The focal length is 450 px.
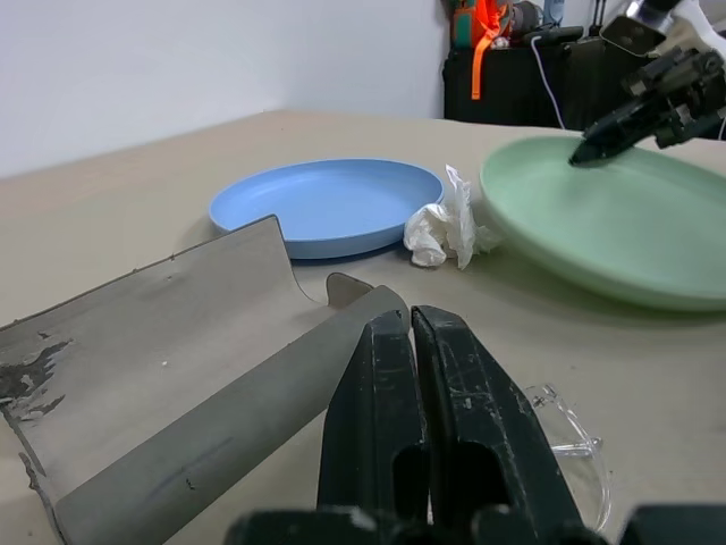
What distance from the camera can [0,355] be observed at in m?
0.187

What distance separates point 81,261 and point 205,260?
0.154 meters

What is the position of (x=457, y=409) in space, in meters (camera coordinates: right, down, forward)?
(0.014, 0.019, 0.064)

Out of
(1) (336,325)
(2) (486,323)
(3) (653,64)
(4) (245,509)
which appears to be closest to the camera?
(4) (245,509)

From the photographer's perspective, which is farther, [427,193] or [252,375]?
[427,193]

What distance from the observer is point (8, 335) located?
0.612 ft

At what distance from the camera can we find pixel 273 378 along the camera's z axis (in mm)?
170

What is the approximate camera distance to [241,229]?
252 mm

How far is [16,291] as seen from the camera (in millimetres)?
294

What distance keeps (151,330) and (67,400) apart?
47 mm

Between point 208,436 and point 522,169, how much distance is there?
0.295 meters

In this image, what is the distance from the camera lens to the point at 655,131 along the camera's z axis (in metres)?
0.317

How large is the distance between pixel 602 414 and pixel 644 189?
0.744 feet

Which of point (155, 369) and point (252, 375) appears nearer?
point (252, 375)

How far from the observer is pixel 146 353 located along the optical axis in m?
0.218

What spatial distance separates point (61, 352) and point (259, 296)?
0.097 metres

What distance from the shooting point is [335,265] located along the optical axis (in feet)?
1.004

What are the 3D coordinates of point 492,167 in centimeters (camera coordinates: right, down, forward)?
(9.4, -7.8, 32.5)

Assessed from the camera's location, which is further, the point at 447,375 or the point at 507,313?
the point at 507,313

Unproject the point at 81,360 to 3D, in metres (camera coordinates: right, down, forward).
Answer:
(-0.133, 0.040, 0.209)

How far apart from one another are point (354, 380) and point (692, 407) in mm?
178

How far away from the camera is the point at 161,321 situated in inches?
9.11

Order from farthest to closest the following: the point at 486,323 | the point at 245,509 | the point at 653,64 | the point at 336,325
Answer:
the point at 653,64 > the point at 486,323 > the point at 336,325 > the point at 245,509
